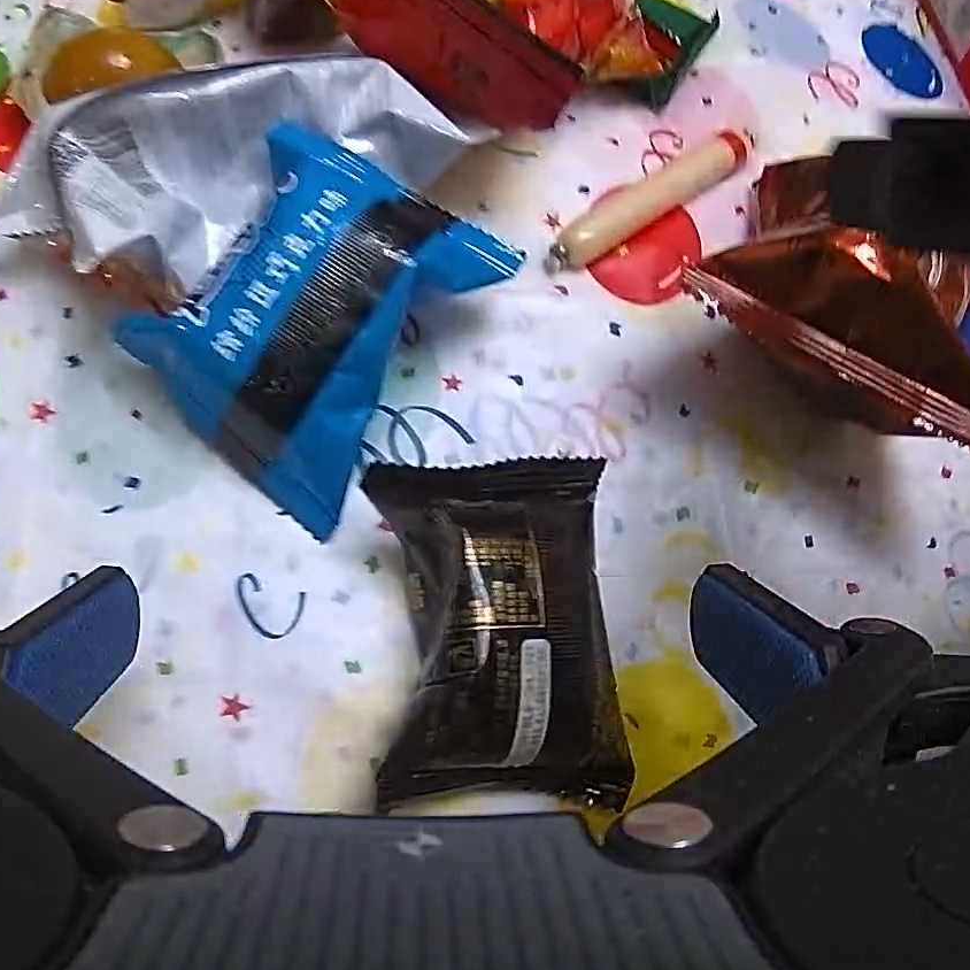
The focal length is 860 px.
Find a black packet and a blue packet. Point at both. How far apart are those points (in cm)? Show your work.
Black packet: at (507, 626), depth ≈ 15.8 cm
Blue packet: at (300, 316), depth ≈ 17.9 cm
Gap in the image plane ≈ 7.3 cm
Depth gap = 17.9 - 15.8 = 2.1 cm
Distance = sqrt(gap in the image plane^2 + depth gap^2) = sqrt(7.3^2 + 2.1^2) = 7.6 cm
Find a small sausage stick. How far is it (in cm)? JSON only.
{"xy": [656, 201], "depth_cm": 23.8}
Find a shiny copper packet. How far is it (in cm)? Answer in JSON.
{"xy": [852, 316], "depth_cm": 17.7}
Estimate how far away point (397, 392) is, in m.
0.212
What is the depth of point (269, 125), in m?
0.212
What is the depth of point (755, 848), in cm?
5.8
